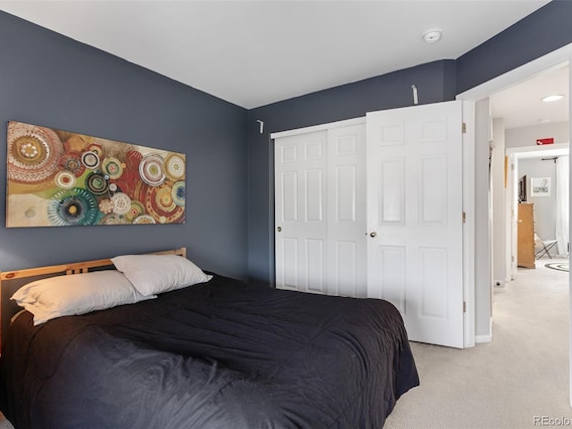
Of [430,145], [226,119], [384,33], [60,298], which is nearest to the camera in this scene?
[60,298]

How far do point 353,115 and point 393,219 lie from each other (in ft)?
3.82

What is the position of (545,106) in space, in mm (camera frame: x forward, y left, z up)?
(4185, -3377, 1411)

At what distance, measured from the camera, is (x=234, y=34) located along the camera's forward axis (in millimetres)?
2336

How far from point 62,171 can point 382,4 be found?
2.49 meters

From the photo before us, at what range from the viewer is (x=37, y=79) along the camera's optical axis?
2.12 metres

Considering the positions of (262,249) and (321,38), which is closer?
(321,38)

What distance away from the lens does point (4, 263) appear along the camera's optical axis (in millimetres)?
1970

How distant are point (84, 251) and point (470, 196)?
125 inches

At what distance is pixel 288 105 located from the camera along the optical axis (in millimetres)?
3748

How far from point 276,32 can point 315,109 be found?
130 cm

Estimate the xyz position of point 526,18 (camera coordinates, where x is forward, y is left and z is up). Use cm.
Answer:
(220, -165, 135)

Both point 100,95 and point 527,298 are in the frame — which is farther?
point 527,298

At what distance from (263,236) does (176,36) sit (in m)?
2.36

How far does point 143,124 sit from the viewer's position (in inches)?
110

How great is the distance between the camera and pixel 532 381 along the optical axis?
88.3 inches

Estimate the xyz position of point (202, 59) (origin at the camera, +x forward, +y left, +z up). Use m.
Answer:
(2.70, 0.73, 1.35)

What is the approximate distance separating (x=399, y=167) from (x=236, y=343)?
221cm

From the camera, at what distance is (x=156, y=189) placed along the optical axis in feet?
9.41

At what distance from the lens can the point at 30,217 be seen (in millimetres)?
2059

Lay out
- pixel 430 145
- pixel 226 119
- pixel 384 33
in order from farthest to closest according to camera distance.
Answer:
pixel 226 119 > pixel 430 145 > pixel 384 33

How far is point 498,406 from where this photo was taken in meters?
1.95

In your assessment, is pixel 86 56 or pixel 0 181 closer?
pixel 0 181
